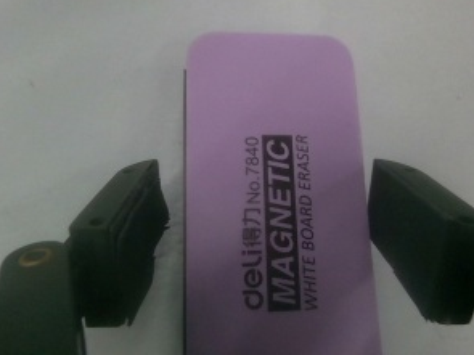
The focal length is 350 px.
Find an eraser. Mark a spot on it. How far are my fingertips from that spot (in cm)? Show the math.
Where the fingertips would meet: at (261, 185), depth ≈ 11.4 cm
Eraser: at (269, 130), depth ≈ 9.7 cm
Ahead = object depth - fingertip depth = 9.7 - 11.4 = -1.7 cm
Right of the fingertips ≈ 0.1 cm
Down from the fingertips ≈ -1.6 cm
Straight-line distance = sqrt(ahead^2 + right^2 + down^2) = sqrt((-1.7)^2 + 0.1^2 + (-1.6)^2) = 2.3 cm
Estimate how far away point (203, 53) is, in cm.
9.6
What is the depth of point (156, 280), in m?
0.115
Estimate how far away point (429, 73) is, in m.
0.138
